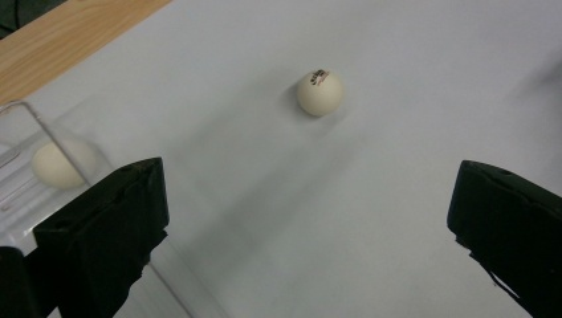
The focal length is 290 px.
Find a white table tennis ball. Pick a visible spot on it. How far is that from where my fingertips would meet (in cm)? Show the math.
Where the fingertips would meet: at (305, 178), depth ≈ 11.4 cm
White table tennis ball: at (321, 88), depth ≈ 23.5 cm
Ahead = object depth − fingertip depth = 23.5 − 11.4 = 12.1 cm
Right of the fingertips ≈ 2.3 cm
Down from the fingertips ≈ -6.6 cm
Straight-line distance = √(ahead² + right² + down²) = √(12.1² + 2.3² + (-6.6)²) = 14.0 cm
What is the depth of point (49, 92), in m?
0.267
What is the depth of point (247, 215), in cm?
24.2
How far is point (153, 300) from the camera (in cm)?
22.2
